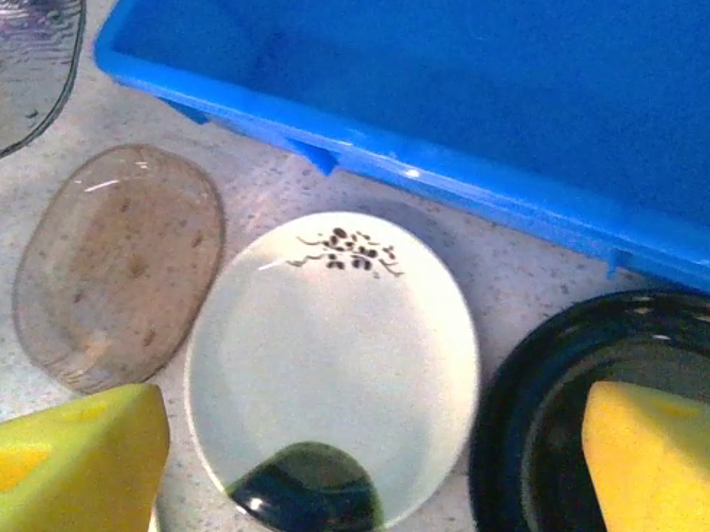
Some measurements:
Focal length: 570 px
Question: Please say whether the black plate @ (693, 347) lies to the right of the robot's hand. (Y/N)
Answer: Y

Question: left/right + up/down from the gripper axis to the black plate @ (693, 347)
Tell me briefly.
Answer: You'd move 13.0 cm right and 8.1 cm down.

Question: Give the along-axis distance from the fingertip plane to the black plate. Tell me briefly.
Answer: Close to 11.0 cm.

